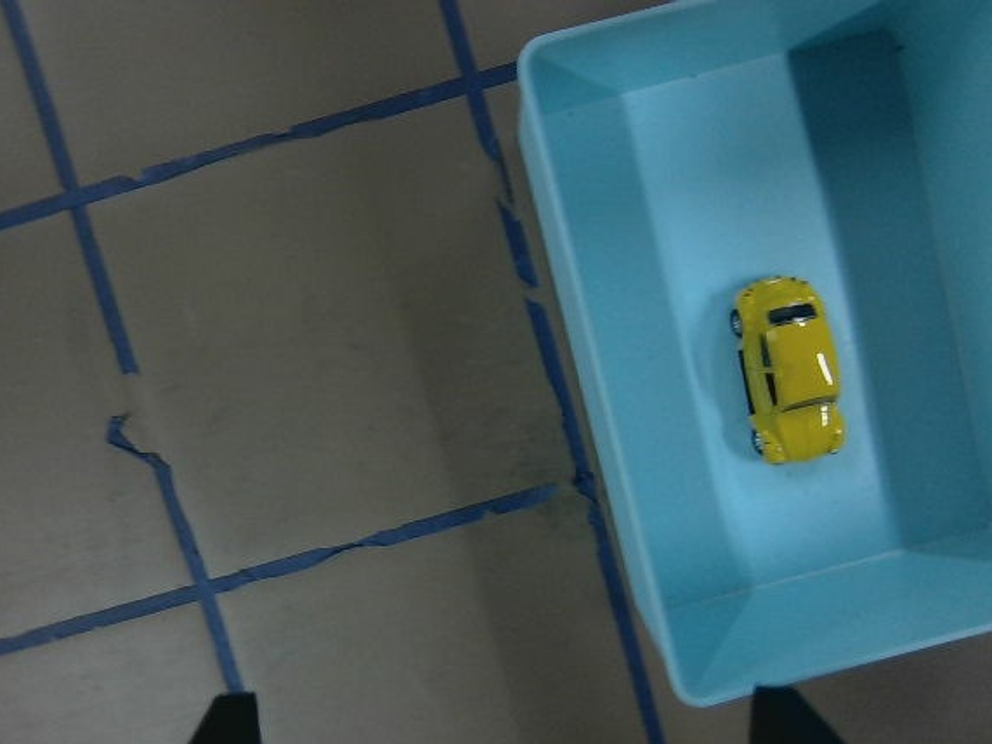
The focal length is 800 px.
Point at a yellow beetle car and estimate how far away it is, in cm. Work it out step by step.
Pixel: (777, 319)
Opposite edges: (772, 277), (805, 460)
Apparent size = sqrt((805 - 772)**2 + (460 - 277)**2) = 186 px
True size ~ 10.4 cm
Depth = focal length * true size / apparent size = 800 * 10.4 / 186 = 44.7 cm
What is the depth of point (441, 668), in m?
0.49
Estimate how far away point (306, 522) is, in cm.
47.9
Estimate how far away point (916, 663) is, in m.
0.49
